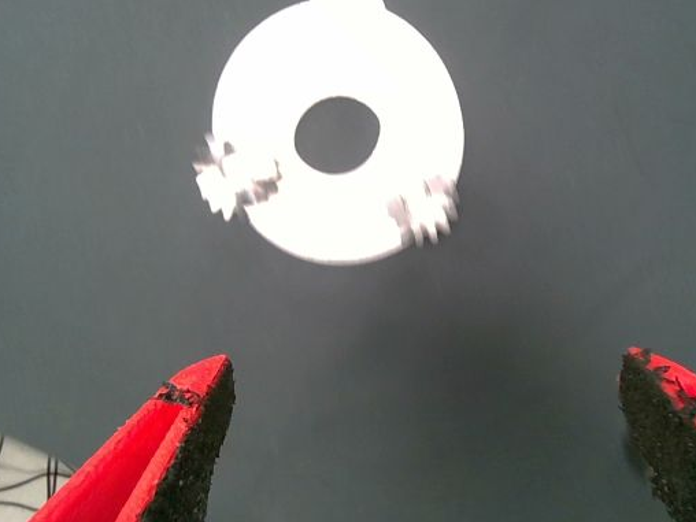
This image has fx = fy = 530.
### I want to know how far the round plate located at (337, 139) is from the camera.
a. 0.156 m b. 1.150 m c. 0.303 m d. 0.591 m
c.

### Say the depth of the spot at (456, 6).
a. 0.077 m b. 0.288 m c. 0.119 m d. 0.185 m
b.

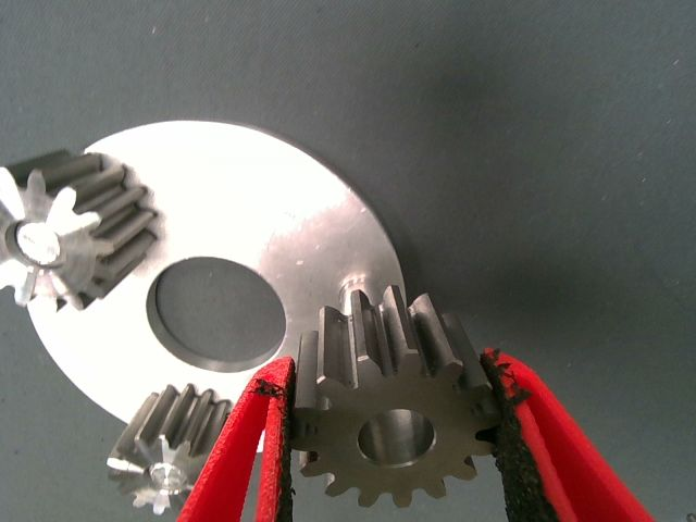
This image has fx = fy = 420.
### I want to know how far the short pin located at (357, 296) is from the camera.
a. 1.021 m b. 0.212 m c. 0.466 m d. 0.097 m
d.

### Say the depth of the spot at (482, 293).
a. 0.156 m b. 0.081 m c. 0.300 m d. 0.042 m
a.

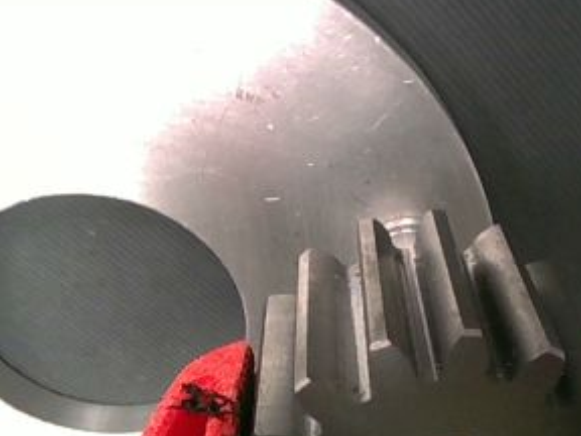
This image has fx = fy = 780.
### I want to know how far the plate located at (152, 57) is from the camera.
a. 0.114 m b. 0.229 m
a.

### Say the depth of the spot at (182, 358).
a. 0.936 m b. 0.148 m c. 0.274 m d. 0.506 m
b.

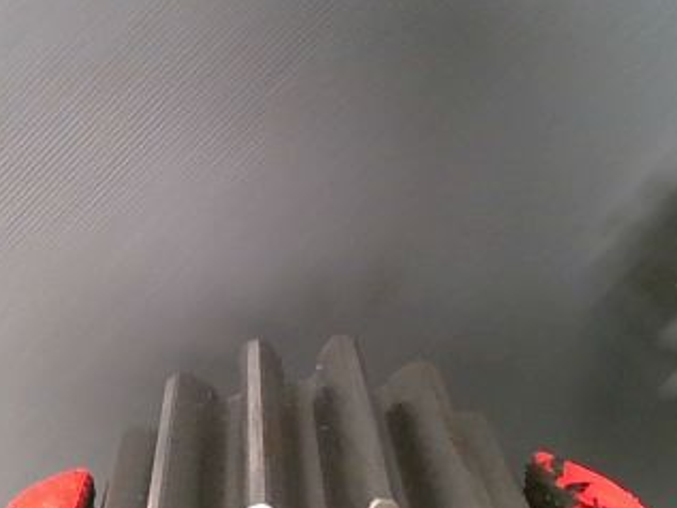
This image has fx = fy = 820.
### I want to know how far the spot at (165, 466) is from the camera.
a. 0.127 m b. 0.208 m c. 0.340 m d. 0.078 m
d.

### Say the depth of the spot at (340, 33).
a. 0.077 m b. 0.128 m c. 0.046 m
b.

